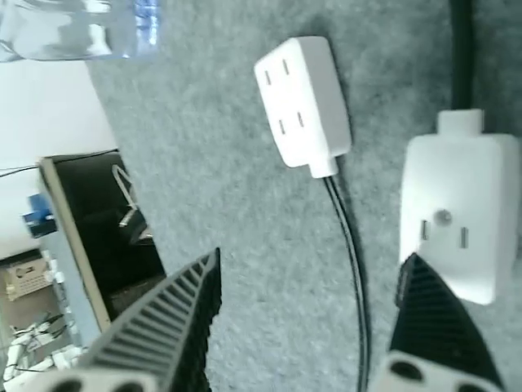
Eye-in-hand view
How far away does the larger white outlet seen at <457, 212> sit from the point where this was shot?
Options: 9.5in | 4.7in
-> 4.7in
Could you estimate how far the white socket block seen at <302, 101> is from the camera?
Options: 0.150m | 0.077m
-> 0.150m
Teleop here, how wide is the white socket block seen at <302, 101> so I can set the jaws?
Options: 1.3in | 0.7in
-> 1.3in
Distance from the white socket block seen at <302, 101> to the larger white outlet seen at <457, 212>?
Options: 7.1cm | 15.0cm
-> 7.1cm
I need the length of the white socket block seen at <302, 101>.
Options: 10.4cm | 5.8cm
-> 5.8cm
